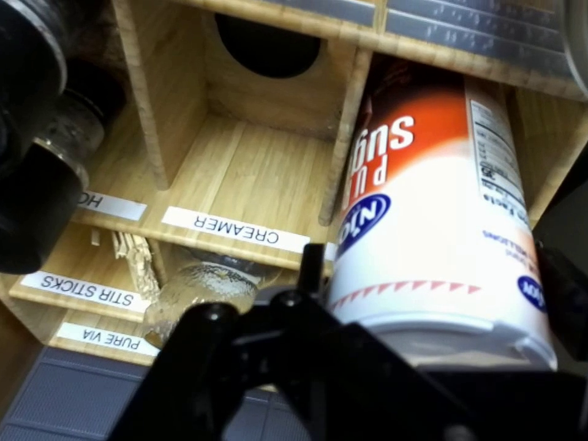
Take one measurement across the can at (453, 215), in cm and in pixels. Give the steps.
Real span ≈ 6.8 cm
Edges: (341, 215), (527, 215)
Span in the image = 527 − 341 = 186 px
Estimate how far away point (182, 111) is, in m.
0.260
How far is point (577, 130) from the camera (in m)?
0.187
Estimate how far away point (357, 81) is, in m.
0.191
